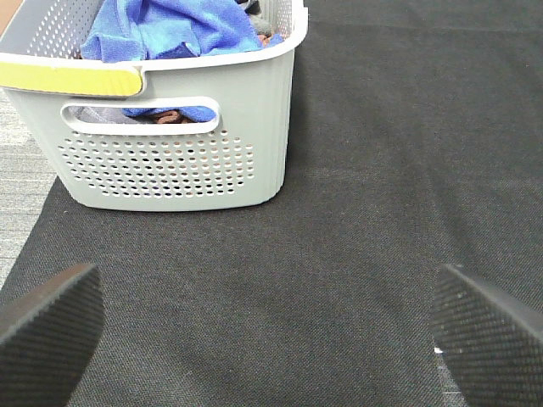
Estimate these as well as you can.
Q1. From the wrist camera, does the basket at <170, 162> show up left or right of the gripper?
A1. Left, that's it.

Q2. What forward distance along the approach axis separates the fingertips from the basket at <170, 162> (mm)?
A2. About 254 millimeters.

